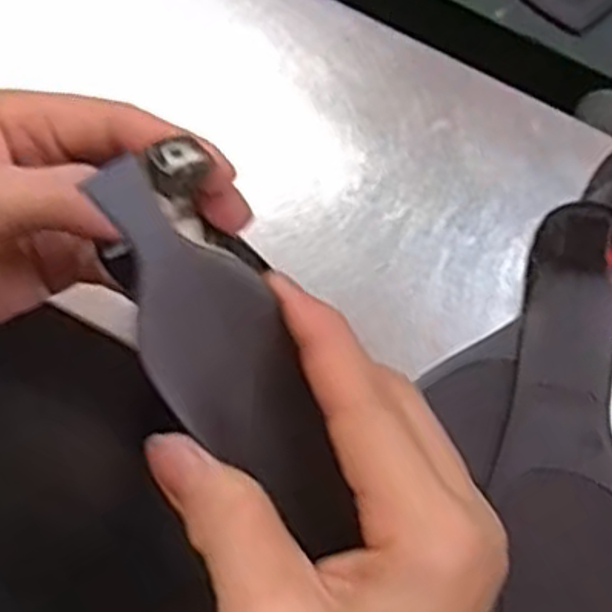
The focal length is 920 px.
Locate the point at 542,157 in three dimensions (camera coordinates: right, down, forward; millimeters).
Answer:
(112, -70, 427)

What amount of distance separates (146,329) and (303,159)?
0.213m

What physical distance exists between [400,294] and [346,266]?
0.029 m

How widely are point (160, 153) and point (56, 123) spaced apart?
4.7 cm

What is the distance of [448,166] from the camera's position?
0.435m

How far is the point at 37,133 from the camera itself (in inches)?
12.53

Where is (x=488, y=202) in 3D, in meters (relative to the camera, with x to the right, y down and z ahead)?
(0.086, -0.049, 0.425)

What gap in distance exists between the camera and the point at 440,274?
0.421m

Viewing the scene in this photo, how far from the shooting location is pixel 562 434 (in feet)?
1.270

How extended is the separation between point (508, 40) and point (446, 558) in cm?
32.4

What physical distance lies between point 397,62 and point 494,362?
15.8cm

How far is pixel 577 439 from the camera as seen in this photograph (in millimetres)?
385

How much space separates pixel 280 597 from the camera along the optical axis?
0.753 ft

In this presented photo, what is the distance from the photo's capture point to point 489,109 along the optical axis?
1.443 feet

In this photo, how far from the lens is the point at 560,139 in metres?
0.430

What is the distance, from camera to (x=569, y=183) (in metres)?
0.419

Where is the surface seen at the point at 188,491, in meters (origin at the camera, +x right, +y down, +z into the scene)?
(-0.031, 0.050, 0.250)
